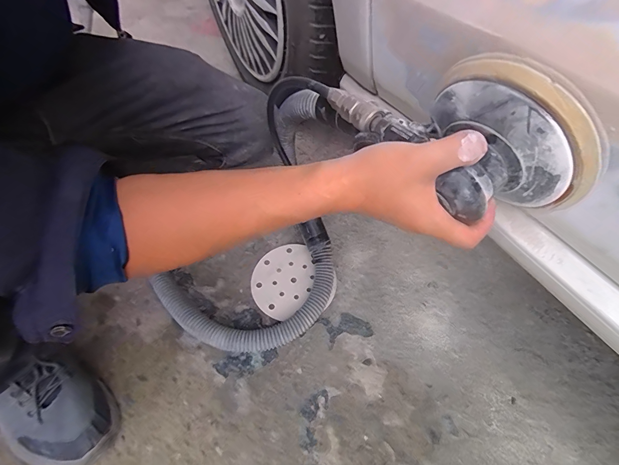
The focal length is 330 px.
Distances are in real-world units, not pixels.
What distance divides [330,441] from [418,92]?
456mm

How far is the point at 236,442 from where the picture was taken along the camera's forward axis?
45.8cm

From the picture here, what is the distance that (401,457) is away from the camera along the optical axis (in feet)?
1.447

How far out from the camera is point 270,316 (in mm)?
558

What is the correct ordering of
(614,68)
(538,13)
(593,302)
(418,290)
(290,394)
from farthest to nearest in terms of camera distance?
(418,290) → (290,394) → (593,302) → (538,13) → (614,68)

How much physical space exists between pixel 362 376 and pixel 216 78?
50.2 centimetres

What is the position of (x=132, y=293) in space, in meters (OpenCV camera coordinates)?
(-0.306, 0.106, 0.579)

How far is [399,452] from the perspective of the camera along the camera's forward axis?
44.5 centimetres

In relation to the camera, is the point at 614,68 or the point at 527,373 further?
the point at 527,373

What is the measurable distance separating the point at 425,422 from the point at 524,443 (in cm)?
12.9

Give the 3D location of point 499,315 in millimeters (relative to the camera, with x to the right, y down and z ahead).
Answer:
(314, 138, 553)

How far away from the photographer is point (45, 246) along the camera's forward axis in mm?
210

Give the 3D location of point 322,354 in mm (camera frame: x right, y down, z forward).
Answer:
(21, 191, 522)

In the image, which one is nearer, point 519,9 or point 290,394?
point 519,9

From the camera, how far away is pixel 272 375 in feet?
1.661

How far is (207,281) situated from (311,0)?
0.477 m

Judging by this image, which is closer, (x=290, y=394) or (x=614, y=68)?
(x=614, y=68)

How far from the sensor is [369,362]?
51.3cm

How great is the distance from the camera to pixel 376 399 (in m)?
0.483

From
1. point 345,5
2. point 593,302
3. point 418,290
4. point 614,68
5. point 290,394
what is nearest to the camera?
point 614,68

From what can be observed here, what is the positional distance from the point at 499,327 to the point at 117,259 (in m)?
0.555

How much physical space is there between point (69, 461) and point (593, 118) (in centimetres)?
64.1

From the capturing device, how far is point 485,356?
1.691 ft
